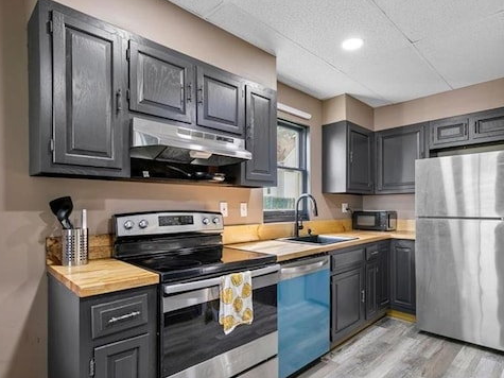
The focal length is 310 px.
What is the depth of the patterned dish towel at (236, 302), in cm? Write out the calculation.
Edges: (231, 273), (231, 332)
Physical size ≈ 32.3 cm
Size in pixels = 332 − 273 = 59 px
Distance from the camera = focal length × physical size ÷ size in pixels = 310 × 32.3 ÷ 59 = 169.7 cm
